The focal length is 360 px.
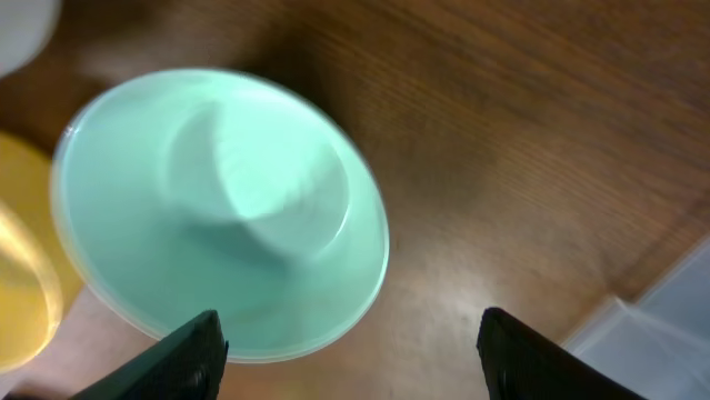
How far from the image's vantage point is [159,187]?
164mm

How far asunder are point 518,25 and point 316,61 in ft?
0.27

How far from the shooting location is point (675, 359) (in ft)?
0.68

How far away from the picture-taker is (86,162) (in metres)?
0.13

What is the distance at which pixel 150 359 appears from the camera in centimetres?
6.7

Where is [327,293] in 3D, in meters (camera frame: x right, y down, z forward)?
(-0.013, 0.044, 0.168)

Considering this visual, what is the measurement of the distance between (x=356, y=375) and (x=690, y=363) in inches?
7.74

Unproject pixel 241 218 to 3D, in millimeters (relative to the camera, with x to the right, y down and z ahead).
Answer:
(-57, 9, 182)

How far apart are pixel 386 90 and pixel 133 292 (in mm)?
135

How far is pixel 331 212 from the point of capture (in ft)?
0.57

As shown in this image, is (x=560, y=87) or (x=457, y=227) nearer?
(x=560, y=87)

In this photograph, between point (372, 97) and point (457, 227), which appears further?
point (457, 227)

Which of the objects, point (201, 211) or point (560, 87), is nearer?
point (560, 87)

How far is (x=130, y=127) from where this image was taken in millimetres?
137

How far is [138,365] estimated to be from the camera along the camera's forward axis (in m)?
0.07

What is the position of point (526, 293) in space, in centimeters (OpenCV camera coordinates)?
(9.3, 5.1, 19.4)

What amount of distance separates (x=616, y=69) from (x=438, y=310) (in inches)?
5.58

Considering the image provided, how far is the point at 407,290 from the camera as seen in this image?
198mm

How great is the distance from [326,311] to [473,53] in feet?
0.42

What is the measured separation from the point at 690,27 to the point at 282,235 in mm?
191

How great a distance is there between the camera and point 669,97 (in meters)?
0.15
